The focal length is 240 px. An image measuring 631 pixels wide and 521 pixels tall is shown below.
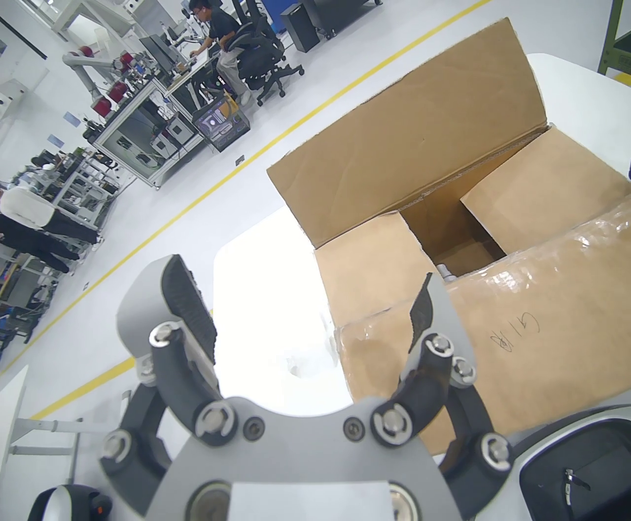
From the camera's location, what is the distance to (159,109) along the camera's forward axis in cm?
304.2

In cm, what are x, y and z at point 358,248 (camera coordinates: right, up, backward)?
(6.3, 1.7, -29.4)

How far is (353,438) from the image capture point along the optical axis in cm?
6.1

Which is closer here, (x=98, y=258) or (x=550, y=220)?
(x=550, y=220)

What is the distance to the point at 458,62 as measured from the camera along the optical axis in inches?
9.44

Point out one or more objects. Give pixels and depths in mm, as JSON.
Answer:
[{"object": "table", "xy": [267, 295], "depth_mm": 548}]

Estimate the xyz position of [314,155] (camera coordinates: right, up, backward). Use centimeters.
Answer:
(0.9, 13.3, -29.3)

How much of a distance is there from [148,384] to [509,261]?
0.889 feet

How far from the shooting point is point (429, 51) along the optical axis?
5.560 ft

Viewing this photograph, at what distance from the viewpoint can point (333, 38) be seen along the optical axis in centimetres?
272.0

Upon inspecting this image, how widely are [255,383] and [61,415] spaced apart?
9.472 ft

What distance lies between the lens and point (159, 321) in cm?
8.5

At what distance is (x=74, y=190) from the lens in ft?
12.449

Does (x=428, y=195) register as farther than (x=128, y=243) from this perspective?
No

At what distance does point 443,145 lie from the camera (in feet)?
0.907

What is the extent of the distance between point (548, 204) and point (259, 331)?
1.652 ft

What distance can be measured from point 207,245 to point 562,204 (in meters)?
2.063
